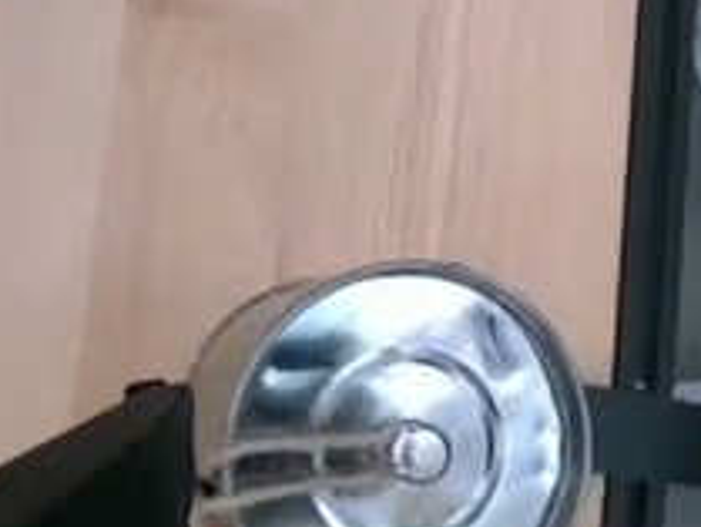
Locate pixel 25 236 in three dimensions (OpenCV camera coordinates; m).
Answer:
(-0.081, -0.007, 0.288)

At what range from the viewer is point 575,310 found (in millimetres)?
324

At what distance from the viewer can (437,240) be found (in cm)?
31.4

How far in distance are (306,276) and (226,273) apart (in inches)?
0.87

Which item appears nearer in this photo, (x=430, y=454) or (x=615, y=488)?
(x=430, y=454)

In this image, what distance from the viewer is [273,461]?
0.687ft

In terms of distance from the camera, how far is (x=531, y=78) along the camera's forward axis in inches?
12.77

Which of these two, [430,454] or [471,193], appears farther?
[471,193]

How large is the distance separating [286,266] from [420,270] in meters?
0.091

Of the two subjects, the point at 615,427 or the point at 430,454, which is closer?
the point at 430,454

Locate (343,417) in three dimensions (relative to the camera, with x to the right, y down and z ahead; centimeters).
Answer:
(-0.1, 3.0, 21.4)

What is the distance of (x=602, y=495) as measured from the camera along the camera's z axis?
1.054ft

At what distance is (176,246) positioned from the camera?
11.68 inches

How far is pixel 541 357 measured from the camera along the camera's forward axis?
22.4 cm

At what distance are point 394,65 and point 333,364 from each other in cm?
12.7

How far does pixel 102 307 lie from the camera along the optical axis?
291 mm

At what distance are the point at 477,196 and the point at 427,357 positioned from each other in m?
0.109

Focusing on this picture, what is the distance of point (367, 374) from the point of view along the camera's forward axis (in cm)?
21.5

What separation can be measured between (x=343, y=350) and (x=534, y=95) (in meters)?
0.141

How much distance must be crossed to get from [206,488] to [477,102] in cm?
15.4

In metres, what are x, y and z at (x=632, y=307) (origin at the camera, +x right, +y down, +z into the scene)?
(0.088, 0.013, 0.328)
